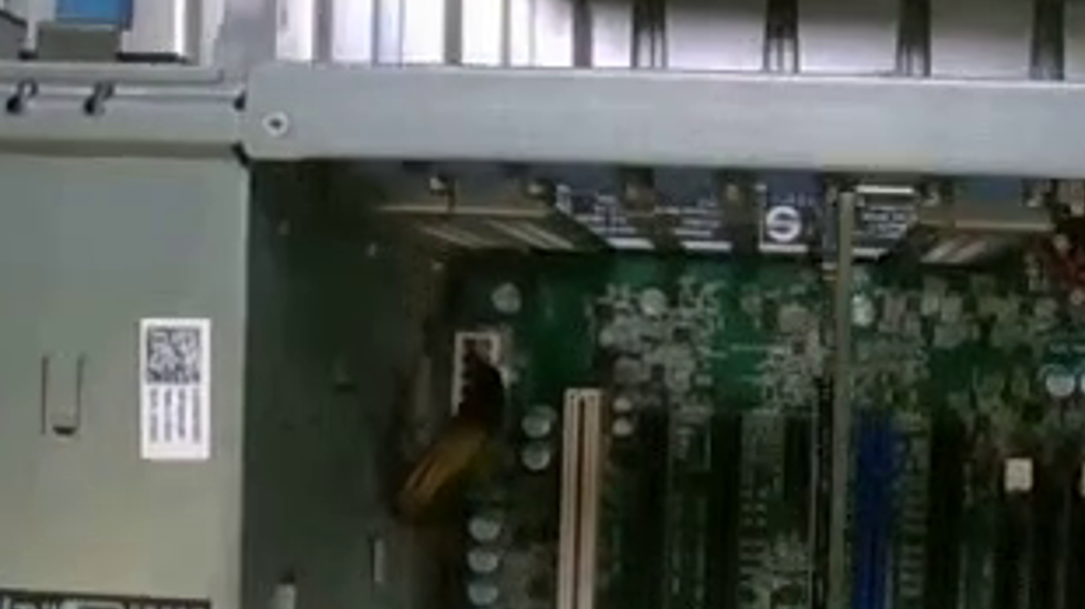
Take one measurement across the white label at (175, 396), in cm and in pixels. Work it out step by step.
Real size ≈ 2.5 cm
Edge pixels: (175, 320), (175, 460)
Apparent size = 460 - 320 = 140 px
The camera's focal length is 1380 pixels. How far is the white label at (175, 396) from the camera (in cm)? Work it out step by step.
Depth = focal length * real size / apparent size = 1380 * 2.5 / 140 = 24.6 cm
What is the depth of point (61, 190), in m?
0.248
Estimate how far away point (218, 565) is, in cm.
24.9
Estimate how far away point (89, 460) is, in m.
0.249
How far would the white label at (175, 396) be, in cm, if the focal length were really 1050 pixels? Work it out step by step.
Depth = focal length * real size / apparent size = 1050 * 2.5 / 140 = 18.8 cm
